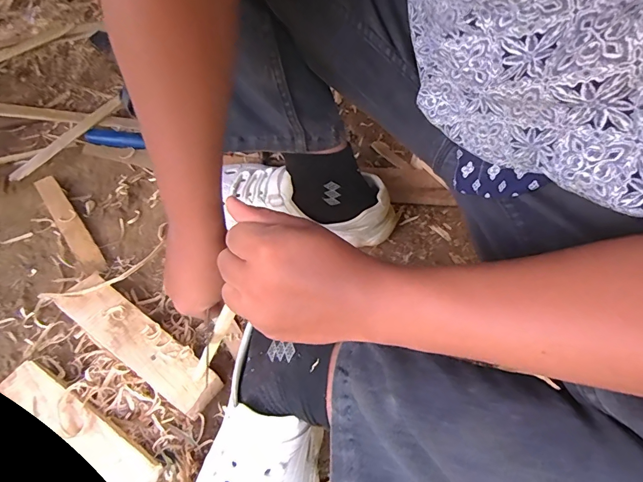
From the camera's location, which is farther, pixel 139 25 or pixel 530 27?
pixel 139 25

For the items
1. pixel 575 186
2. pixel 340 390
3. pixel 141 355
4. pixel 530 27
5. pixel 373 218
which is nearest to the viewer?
pixel 530 27

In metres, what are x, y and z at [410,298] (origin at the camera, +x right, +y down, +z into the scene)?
(0.057, 0.037, 0.251)

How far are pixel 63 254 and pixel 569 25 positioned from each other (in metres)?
0.62

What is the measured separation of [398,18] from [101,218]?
494mm

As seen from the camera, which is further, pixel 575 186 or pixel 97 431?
pixel 97 431

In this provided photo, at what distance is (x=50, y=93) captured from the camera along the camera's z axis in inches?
27.47

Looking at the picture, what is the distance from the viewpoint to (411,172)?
2.029 ft

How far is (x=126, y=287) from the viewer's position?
20.87 inches

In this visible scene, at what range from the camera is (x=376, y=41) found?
338 millimetres

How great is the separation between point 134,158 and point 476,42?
0.57 m

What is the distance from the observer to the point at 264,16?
1.185 feet

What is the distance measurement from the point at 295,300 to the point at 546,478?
0.17 meters

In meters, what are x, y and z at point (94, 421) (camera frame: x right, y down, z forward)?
(-0.242, 0.193, 0.419)

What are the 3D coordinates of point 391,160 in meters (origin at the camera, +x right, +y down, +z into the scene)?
(0.113, -0.130, 0.630)

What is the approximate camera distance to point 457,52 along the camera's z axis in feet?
0.74

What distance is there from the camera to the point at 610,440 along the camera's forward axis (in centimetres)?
21.2

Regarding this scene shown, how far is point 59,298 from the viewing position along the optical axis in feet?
1.61

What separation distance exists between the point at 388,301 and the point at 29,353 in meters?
0.48

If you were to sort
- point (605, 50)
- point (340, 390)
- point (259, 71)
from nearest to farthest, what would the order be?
1. point (605, 50)
2. point (340, 390)
3. point (259, 71)

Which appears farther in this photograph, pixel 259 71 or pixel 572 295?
pixel 259 71

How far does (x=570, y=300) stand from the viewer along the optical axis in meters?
0.20

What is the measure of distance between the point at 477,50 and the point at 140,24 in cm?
20.0
